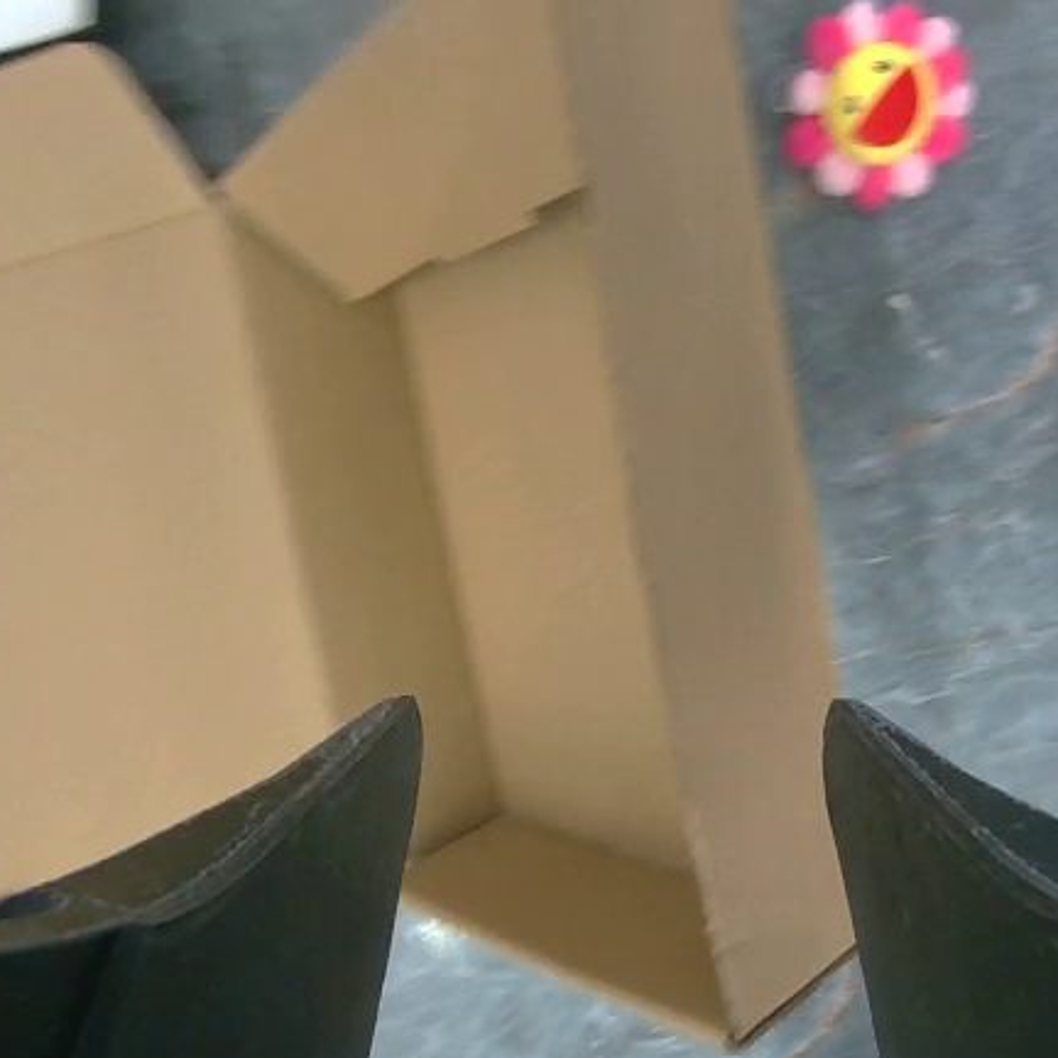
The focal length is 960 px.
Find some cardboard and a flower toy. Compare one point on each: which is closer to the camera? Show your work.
Cardboard: at (417, 407), depth ≈ 38.0 cm
Flower toy: at (885, 94), depth ≈ 33.4 cm
Depths: 33.4 < 38.0
Closer: flower toy
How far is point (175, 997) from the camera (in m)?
0.070
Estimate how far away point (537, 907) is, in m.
0.313
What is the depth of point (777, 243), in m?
0.362
